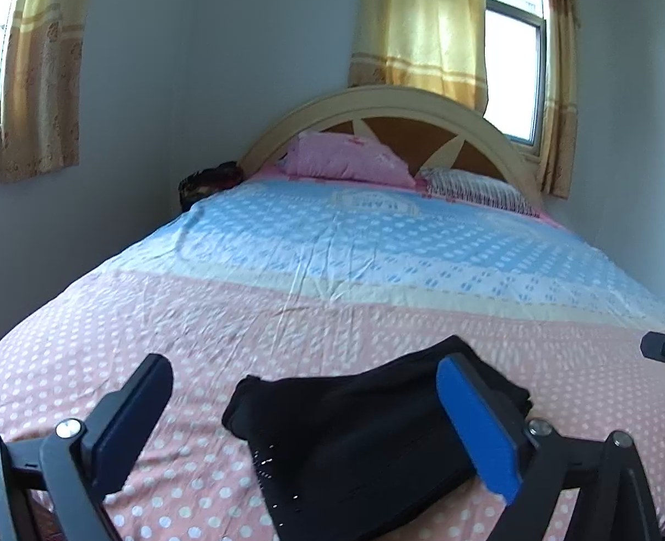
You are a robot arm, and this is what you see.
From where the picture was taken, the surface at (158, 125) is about 1.66 m away.
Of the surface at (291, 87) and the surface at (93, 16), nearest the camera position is the surface at (93, 16).
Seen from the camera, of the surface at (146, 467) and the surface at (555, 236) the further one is the surface at (555, 236).
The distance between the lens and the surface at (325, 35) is 1.65 m.
